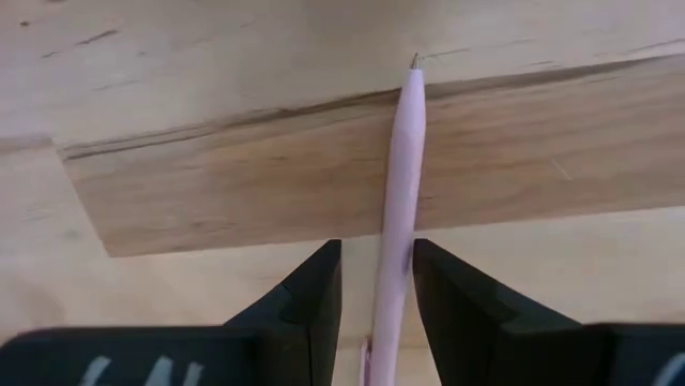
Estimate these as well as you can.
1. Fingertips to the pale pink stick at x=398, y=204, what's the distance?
1.7 centimeters
